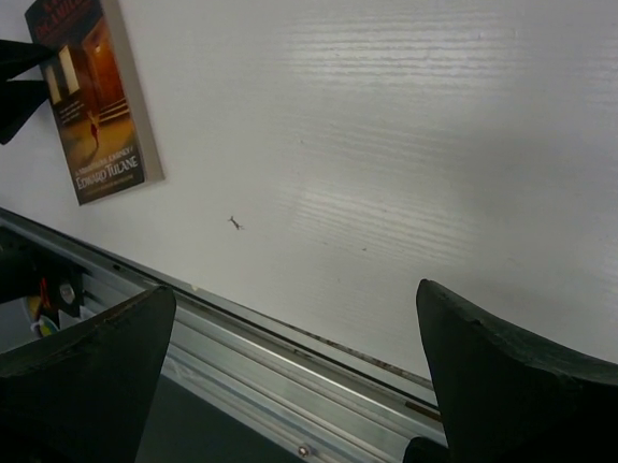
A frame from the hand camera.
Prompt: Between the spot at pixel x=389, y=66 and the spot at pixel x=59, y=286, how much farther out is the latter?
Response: 25.8 cm

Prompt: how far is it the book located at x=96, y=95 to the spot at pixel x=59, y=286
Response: 25.0 cm

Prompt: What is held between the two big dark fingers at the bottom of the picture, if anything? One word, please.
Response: Nothing

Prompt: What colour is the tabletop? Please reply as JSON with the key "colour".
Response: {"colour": "white"}

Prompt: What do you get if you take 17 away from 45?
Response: It's 28

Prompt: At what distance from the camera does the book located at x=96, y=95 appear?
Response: 39.1 cm

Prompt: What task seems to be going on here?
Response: Perhaps moving or picking up a book

